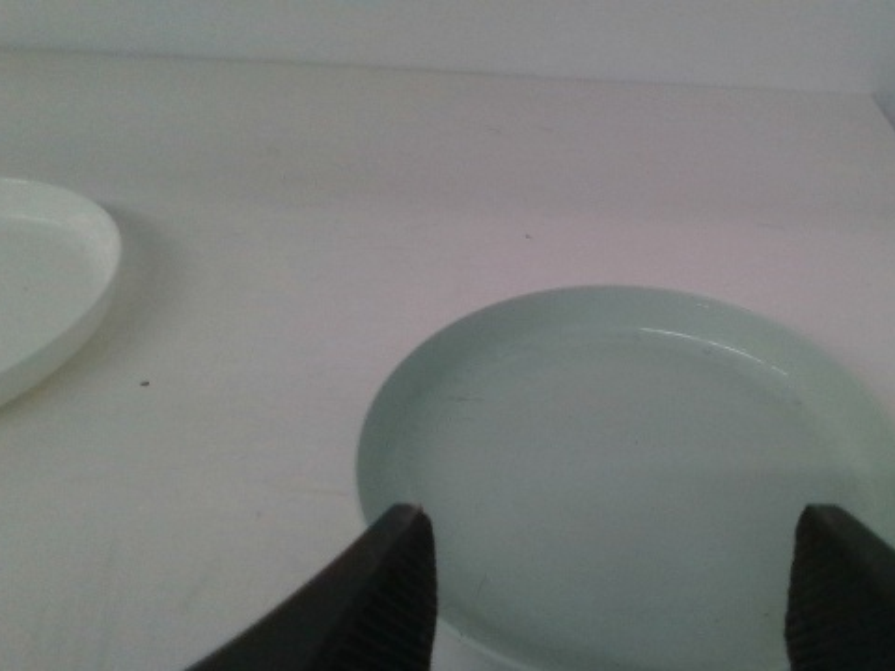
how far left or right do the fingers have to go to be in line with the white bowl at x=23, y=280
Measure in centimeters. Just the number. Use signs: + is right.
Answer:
-25.2
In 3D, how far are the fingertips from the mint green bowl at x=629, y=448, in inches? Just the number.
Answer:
7.7
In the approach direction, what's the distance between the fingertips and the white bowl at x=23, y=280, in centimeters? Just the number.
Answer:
25.8
